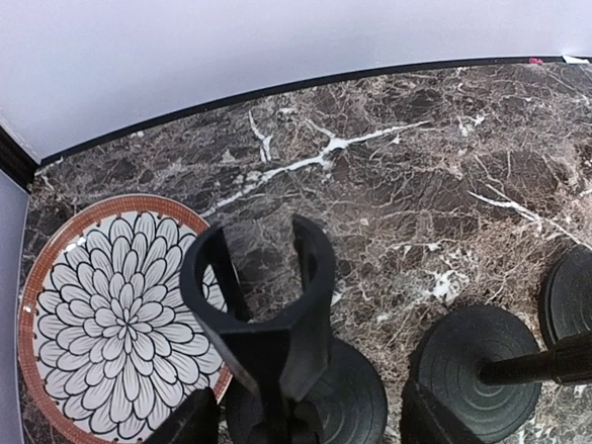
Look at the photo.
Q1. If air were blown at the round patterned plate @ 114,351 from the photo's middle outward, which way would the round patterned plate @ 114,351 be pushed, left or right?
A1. left

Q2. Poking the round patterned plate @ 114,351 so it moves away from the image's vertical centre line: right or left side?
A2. right

